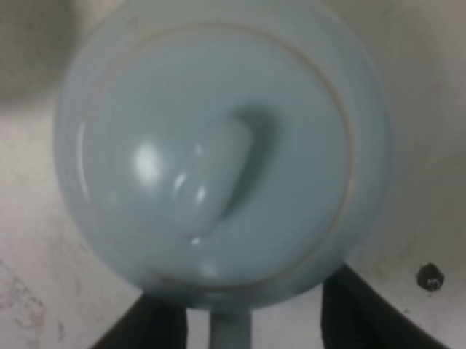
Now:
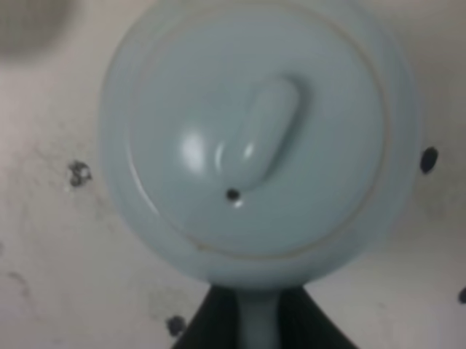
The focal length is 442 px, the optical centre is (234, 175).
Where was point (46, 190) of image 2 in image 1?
[96, 256]
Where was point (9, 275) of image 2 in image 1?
out of view
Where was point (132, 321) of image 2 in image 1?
out of view
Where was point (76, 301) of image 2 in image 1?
out of view
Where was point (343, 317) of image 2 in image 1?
out of view
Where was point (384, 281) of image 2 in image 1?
out of view
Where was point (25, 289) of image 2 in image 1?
out of view
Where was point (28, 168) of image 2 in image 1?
[71, 233]
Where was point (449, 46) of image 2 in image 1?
out of view
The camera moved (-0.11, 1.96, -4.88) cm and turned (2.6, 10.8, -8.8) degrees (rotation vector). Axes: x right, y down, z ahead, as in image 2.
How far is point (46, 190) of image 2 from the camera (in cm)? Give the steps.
Match in image 1: (96, 256)
Lens distortion: small
With the camera's turn undone = (96, 256) rotated by (-2.6, -10.8, 8.8) degrees = (-18, 254)
Disparity in x = -18 - 46 = -64 px
Pixels from centre = -18 - 234 = -252 px
Depth = (focal length × move right - pixels from centre × move ahead) / disparity = (442 × (-0.11) - (-252) × (-4.88)) / (-64) = (-48.62 - 1229.76) / (-64) = -1278.38 / (-64) = 20.0 cm
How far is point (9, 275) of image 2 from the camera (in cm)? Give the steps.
Match in image 1: out of view, so can't triangulate
Estimated depth ≈ 20.2 cm
